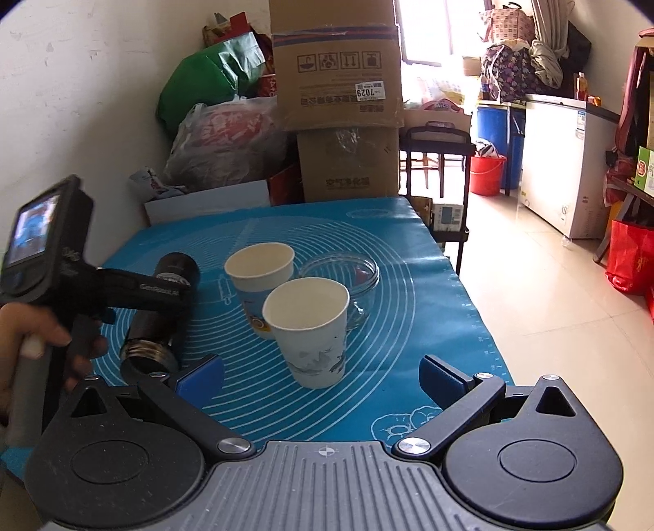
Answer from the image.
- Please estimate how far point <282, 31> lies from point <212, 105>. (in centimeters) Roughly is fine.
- It comes to 32 cm.
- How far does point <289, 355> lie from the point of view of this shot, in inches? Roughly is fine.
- Looks like 9 in.
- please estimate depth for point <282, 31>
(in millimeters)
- Point <282, 31> sits about 440 mm away.
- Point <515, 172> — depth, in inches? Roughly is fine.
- I'd estimate 78 in.
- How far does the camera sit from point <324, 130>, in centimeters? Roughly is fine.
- 63 cm.
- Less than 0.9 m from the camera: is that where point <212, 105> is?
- Yes.
